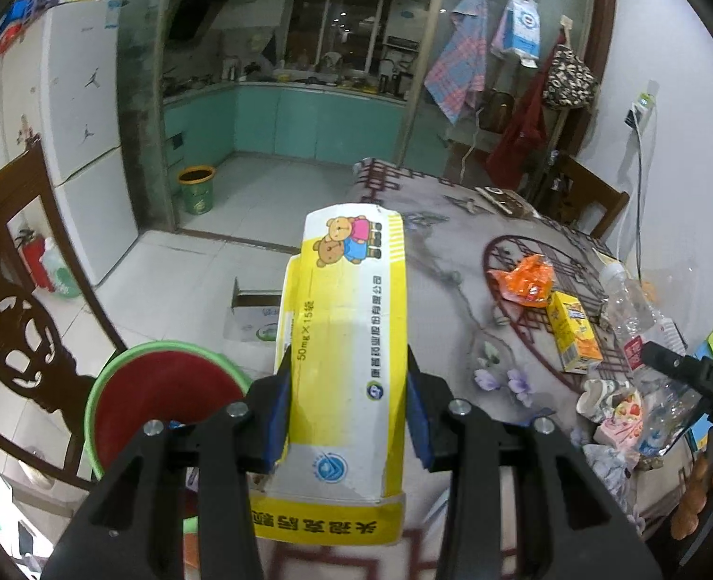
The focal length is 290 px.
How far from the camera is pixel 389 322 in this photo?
107 mm

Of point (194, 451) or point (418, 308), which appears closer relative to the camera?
point (194, 451)

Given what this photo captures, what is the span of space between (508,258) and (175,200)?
74.40 inches

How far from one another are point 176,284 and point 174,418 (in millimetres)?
1070

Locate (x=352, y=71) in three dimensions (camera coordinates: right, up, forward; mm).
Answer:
(-23, 2192, 2330)

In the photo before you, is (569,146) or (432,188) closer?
(432,188)

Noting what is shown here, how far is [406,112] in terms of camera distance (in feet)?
3.30

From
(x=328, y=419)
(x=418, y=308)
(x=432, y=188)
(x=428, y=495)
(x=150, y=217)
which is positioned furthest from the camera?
(x=150, y=217)

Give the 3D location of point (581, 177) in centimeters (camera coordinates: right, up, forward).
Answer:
(90.6, 43.6, 84.2)

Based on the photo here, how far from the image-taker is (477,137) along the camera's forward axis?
1.03 meters

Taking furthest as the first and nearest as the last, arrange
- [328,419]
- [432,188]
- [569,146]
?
[569,146], [432,188], [328,419]

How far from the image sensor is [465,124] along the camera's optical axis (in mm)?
1013

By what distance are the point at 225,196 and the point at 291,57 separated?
1.79m

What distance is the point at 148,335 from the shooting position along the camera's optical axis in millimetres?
1016

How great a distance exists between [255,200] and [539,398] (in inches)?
80.21

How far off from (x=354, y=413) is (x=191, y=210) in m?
1.99

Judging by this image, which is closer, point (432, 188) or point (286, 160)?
point (432, 188)

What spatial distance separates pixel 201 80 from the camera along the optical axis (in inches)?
65.43

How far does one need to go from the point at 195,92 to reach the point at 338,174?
1.45 metres

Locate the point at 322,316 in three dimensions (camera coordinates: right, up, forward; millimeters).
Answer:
(-12, -10, 106)

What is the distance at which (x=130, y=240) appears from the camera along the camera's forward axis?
132.7 centimetres

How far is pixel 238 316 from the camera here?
3.306ft

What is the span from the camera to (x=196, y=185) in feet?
5.03
